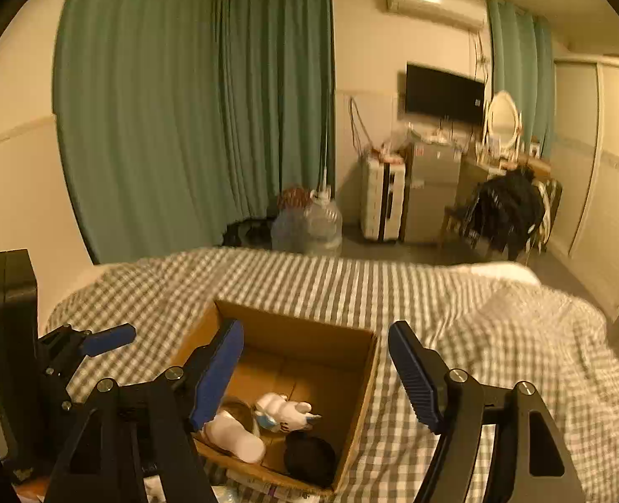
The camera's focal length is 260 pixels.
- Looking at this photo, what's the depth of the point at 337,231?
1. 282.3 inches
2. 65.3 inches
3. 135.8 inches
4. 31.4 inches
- 2
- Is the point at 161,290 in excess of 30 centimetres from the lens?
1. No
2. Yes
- 2
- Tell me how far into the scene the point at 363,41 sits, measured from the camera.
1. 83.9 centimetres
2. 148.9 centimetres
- 2
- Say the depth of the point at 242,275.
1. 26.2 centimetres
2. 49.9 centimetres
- 2
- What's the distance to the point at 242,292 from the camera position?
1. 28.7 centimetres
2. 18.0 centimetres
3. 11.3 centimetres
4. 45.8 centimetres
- 4
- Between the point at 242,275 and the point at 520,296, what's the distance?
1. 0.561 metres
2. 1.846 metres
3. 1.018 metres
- 1
